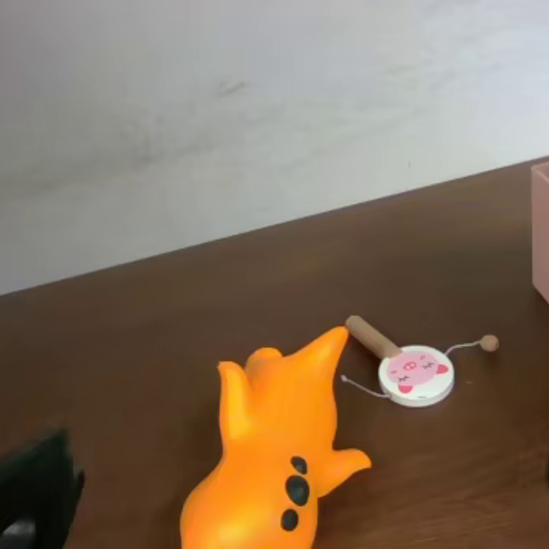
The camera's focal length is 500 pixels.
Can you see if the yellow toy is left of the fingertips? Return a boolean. true
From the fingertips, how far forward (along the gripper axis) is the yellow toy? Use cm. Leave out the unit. 7.9
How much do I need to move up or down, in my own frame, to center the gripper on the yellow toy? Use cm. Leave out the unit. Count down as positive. 11.3
